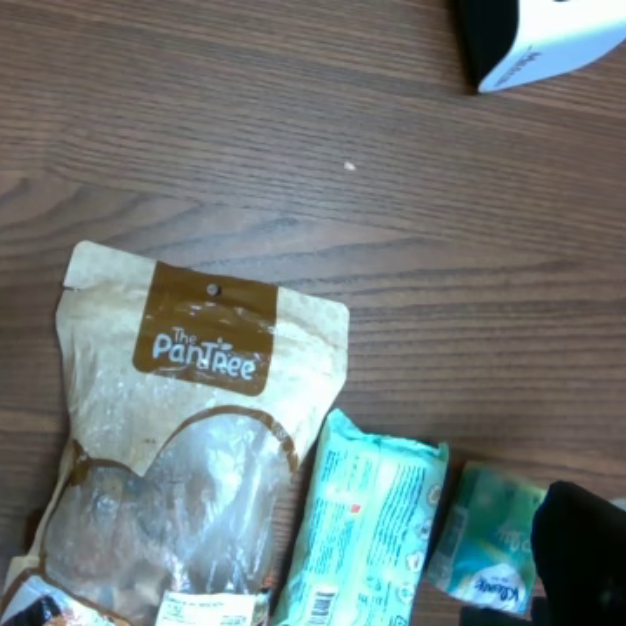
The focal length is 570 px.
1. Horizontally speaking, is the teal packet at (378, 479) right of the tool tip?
Yes
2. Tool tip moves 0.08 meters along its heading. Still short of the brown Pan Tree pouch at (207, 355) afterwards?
Yes
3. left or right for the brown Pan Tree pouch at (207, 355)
Left
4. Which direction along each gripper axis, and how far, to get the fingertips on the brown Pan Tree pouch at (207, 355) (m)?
0.015 meters to the left, then 0.073 meters down, then 0.179 meters forward
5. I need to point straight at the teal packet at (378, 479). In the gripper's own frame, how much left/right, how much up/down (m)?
0.076 meters to the right, then 0.141 meters down
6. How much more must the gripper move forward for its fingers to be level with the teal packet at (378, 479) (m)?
0.163 meters
